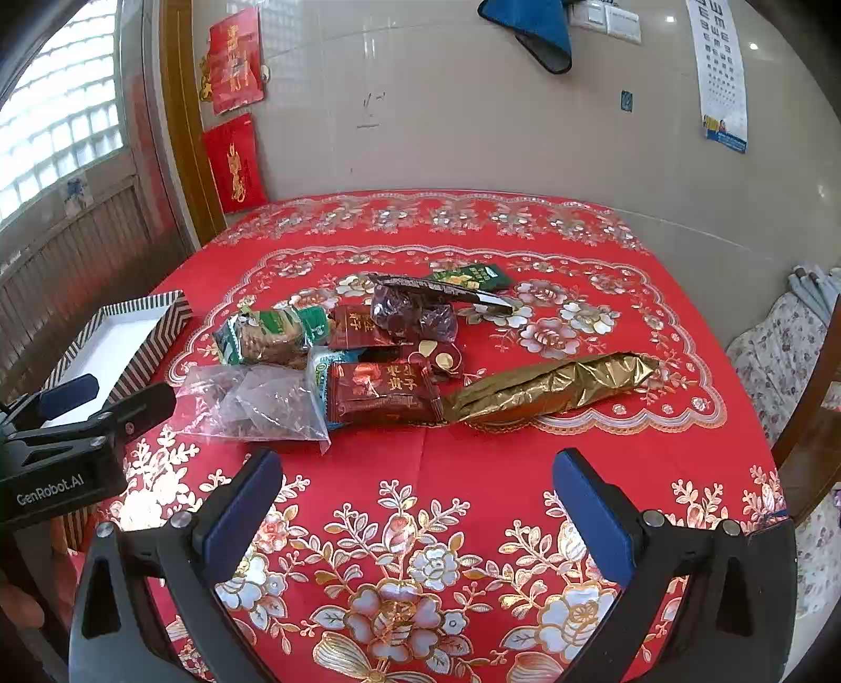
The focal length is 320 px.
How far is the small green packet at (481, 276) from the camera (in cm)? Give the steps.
Actual span ≈ 8.6 cm
Endpoints: (433, 273), (510, 279)
Span in the image = √((510 − 433)² + (279 − 273)²) = 77 px
Distance = focal length × actual span ÷ span in the image = 320 × 8.6 ÷ 77 = 35.7 cm
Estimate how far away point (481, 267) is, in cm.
35.4
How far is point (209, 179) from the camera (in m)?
0.648
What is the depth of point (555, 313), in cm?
30.5
